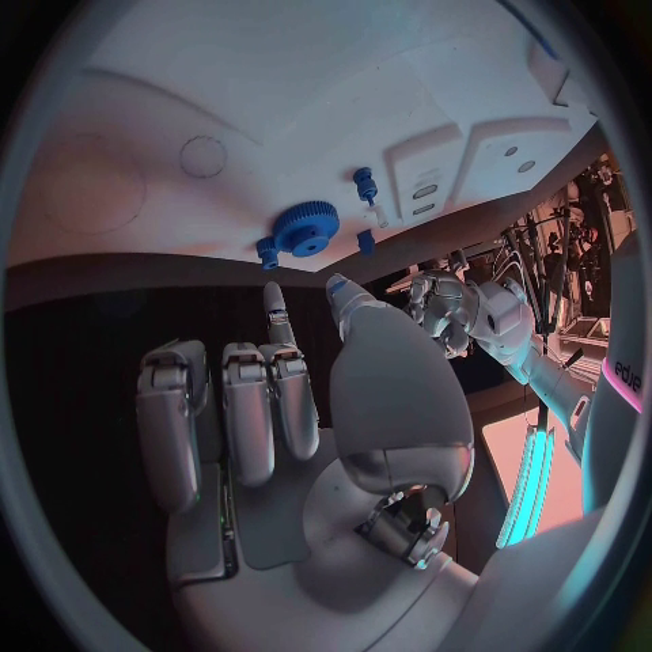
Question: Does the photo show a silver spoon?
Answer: no

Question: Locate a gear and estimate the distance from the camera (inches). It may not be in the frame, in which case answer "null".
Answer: column 309, row 226, 5.6 in

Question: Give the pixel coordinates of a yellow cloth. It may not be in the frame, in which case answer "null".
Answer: null

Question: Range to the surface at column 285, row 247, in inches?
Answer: roughly 6.2 in

